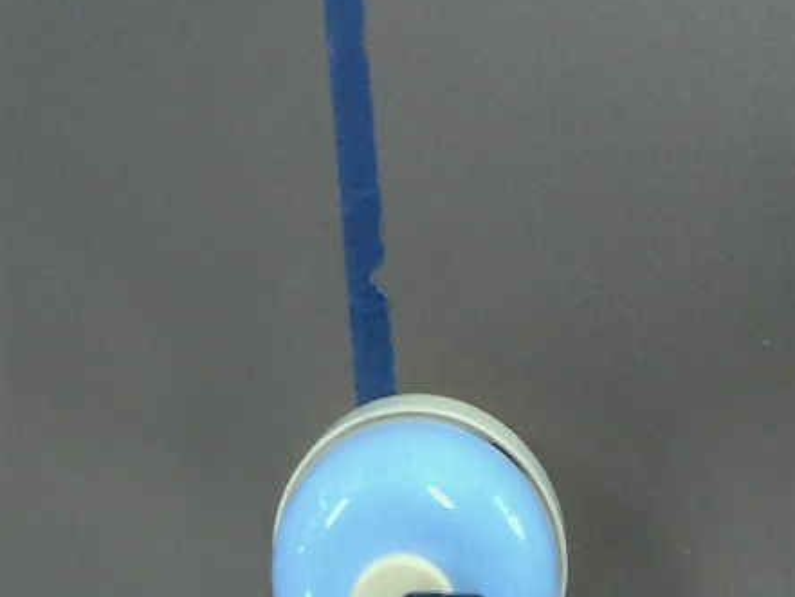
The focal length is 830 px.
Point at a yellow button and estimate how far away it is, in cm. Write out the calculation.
Location: (388, 587)
Opposite edges: (352, 589), (451, 589)
Apparent span = 451 - 352 = 99 px
Actual span: about 1.8 cm
Depth = focal length * actual span / apparent span = 830 * 1.8 / 99 = 15.1 cm
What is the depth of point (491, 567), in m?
0.159
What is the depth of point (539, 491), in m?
0.177
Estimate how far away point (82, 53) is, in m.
0.219
